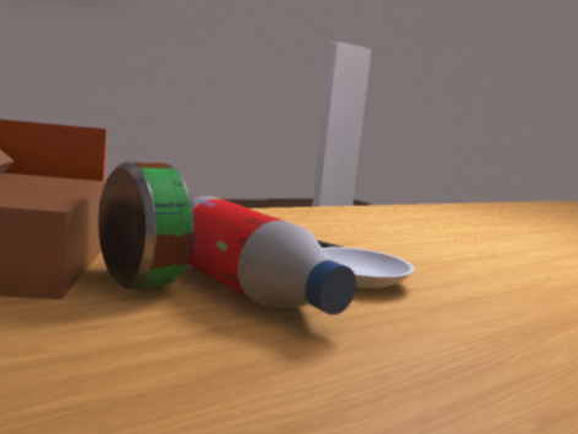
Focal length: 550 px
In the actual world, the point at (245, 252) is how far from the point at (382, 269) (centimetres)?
16.1
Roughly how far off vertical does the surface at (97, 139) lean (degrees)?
0
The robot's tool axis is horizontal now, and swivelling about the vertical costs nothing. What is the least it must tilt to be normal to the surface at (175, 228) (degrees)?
8
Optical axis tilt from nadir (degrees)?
80
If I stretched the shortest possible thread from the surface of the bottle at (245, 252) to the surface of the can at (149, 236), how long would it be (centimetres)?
1.6
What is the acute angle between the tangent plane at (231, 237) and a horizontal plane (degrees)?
60
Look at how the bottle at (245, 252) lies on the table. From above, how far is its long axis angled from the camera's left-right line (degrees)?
51
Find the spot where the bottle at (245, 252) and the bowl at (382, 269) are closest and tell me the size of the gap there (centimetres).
3.0
